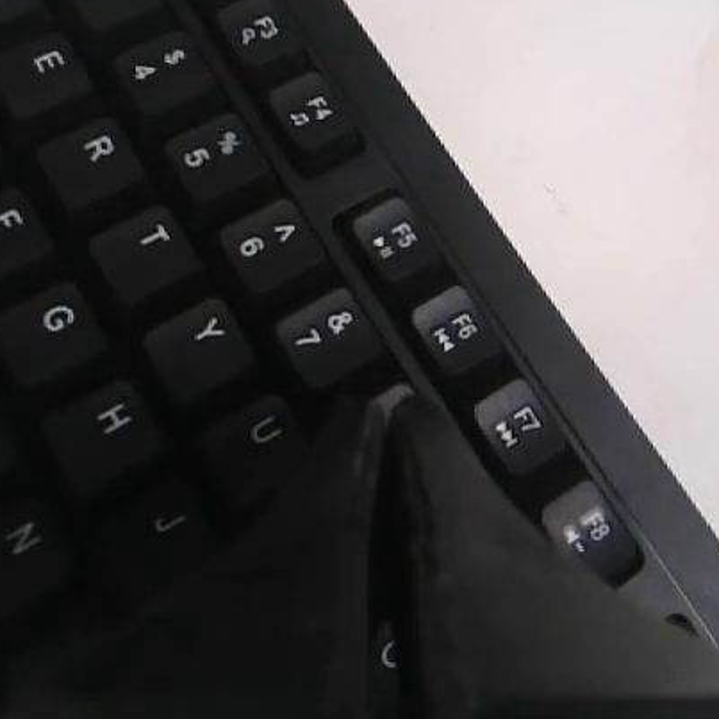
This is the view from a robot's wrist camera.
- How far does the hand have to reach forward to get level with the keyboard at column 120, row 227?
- ~4 cm
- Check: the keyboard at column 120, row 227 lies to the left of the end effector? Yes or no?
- yes
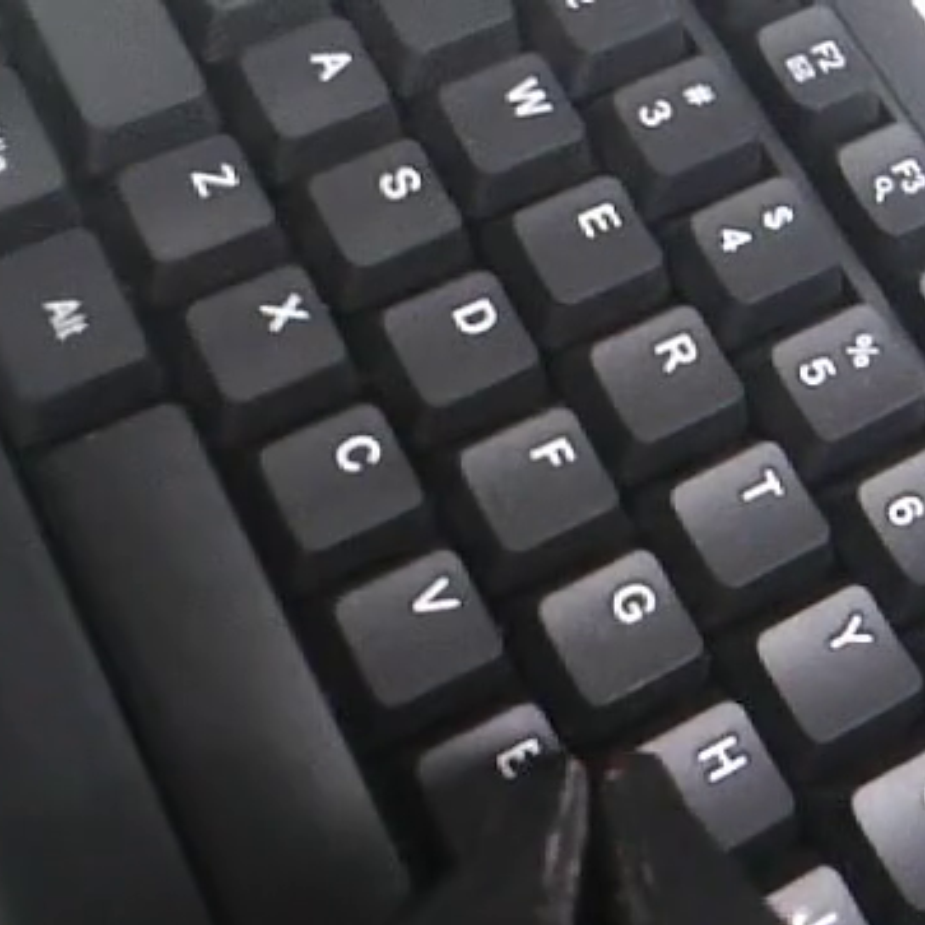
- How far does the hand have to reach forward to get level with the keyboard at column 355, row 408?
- ~3 cm
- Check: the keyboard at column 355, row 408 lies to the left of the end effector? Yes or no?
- yes
